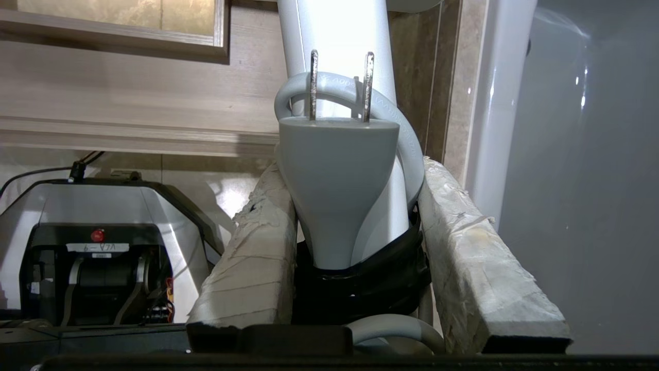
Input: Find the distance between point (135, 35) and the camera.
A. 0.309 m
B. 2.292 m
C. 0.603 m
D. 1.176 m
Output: C
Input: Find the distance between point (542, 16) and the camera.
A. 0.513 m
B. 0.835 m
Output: B
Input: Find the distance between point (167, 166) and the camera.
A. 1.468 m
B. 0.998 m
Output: B
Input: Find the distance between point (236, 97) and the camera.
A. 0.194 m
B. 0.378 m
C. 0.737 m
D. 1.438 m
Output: C
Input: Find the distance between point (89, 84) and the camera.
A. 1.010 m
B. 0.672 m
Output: B
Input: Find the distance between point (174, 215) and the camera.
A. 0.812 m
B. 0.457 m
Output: A
